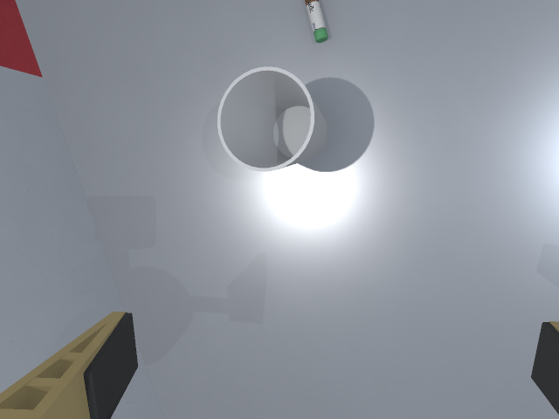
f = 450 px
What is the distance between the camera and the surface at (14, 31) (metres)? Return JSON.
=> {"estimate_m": 1.688}
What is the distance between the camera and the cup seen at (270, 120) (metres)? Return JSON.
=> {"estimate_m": 0.451}
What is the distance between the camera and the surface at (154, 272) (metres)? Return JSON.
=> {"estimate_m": 0.524}
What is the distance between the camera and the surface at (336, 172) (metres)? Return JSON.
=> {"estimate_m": 0.447}
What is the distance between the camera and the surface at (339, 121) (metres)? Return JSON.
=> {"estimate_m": 0.443}
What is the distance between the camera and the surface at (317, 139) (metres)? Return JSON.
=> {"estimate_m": 0.390}
